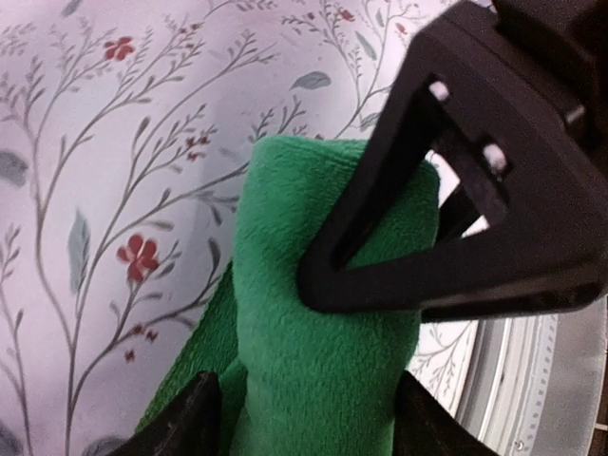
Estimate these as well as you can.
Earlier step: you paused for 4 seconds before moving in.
How far away from the viewer does the spot at (215, 96) sit?
About 12.6 cm

Depth check: is the spot at (270, 399) in front of the spot at (179, 234) from the camera's point of view? (Y/N)
Y

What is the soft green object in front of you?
It is a piece of green fabric, bunched or folded over.

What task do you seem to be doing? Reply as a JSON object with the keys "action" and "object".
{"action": "handling or folding", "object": "green cloth"}

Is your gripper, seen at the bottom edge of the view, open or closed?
It is at least partly open, with its two black fingertips apart on either side of the green material.

Looking at this photo, what's the depth of the spot at (333, 371)?
About 7.9 cm

The spot at (322, 362): more than 17 cm from the lens or not? (Y/N)
N

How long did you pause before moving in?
4 seconds

